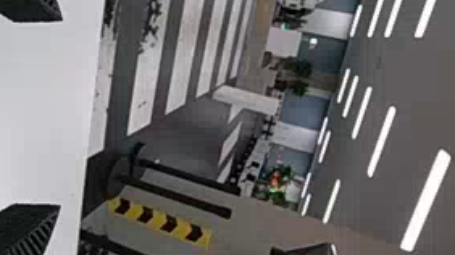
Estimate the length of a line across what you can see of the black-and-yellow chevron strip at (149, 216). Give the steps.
Physical size ~ 78.7 cm
Endpoints: (109, 201), (210, 240)
Size in pixels = sqrt((210 - 109)**2 + (240 - 201)**2) = 108 px
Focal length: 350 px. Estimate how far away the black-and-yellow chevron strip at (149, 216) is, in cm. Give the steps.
Distance = focal length * physical size / size in pixels = 350 * 78.7 / 108 = 255.0 cm
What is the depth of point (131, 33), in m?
2.258
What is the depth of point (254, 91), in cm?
739.4
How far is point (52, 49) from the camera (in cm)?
49.8
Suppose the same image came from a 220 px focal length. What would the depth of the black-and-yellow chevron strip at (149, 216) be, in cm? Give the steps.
Distance = focal length * physical size / size in pixels = 220 * 78.7 / 108 = 160.3 cm
